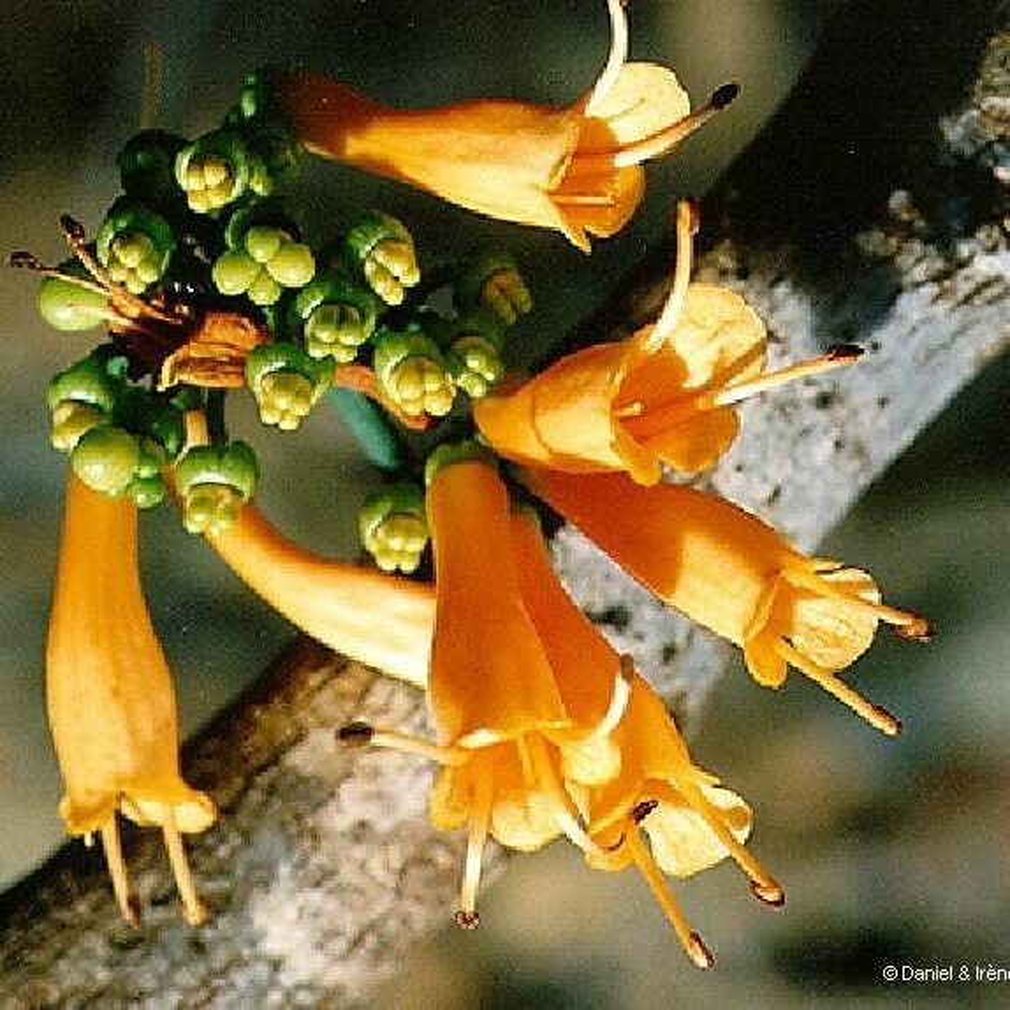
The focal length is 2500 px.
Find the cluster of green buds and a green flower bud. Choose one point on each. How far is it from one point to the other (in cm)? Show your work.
Cluster of green buds: at (263, 329), depth ≈ 19.7 cm
Green flower bud: at (85, 396), depth ≈ 19.3 cm
Gap in the image plane ≈ 1.4 cm
Depth gap = 19.7 − 19.3 = 0.4 cm
Total distance = √(gap in the image plane² + depth gap²) = √(1.4² + 0.4²) = 1.5 cm
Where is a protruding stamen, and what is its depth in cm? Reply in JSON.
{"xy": [783, 375], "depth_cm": 18.4}
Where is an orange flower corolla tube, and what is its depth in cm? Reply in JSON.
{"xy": [502, 685], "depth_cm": 17.9}
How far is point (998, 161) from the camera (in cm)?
23.7
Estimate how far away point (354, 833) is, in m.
0.235
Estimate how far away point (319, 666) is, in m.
0.237
